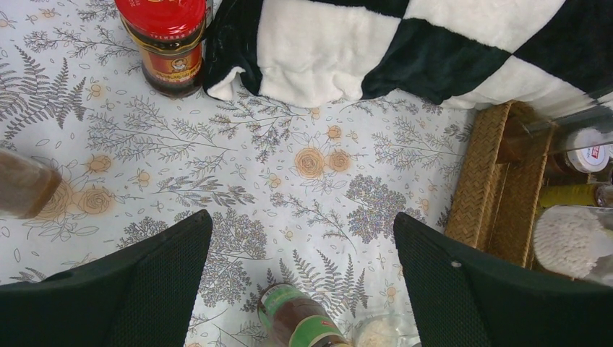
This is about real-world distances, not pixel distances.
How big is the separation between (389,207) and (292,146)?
15.6cm

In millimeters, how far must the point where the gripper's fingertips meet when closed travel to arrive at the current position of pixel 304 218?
236

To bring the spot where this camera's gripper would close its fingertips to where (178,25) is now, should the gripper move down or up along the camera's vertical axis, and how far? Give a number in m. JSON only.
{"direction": "up", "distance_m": 0.136}

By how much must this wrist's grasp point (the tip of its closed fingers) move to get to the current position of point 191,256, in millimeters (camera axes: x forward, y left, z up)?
(-28, 43, -12)

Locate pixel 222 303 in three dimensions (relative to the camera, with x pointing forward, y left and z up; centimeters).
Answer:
(33.9, 9.4, -13.9)

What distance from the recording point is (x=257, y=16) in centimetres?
32.1

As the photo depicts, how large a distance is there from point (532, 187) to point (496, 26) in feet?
0.785

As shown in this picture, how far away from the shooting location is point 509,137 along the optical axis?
43.8cm

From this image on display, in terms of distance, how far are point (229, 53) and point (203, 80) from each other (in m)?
0.042

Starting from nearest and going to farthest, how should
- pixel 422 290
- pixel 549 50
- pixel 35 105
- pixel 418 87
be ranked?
pixel 422 290 → pixel 35 105 → pixel 549 50 → pixel 418 87

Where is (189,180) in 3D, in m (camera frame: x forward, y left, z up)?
(0.349, 0.133, -0.004)

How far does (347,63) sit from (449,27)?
11.3 centimetres

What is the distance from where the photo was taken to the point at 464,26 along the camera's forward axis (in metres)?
0.318

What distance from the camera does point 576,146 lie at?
1.250 feet

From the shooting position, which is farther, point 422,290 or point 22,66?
point 22,66

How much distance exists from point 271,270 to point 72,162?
239 millimetres

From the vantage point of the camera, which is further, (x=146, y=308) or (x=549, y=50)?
(x=549, y=50)

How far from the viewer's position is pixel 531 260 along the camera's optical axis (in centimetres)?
46.4

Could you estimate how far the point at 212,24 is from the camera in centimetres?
36.0

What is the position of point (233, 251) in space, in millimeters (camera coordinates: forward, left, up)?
(352, 84, -84)

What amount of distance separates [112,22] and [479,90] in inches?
17.77

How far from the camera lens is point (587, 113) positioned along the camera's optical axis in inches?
15.35

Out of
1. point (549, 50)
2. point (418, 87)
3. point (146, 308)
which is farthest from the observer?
point (418, 87)

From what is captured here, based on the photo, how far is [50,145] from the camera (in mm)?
314

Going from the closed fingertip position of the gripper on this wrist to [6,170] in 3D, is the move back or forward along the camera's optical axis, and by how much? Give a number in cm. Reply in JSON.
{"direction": "forward", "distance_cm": 7.8}

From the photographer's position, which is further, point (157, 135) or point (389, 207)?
point (389, 207)

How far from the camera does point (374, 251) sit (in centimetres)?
40.5
